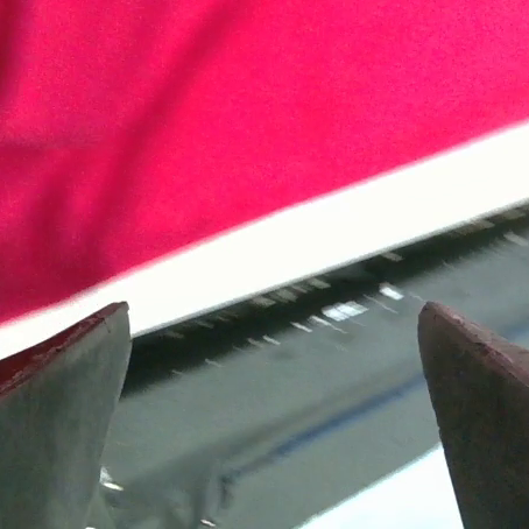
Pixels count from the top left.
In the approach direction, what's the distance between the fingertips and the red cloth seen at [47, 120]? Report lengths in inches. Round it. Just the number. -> 1
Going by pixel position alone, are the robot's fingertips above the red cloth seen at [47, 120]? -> no
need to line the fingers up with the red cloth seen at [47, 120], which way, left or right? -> left
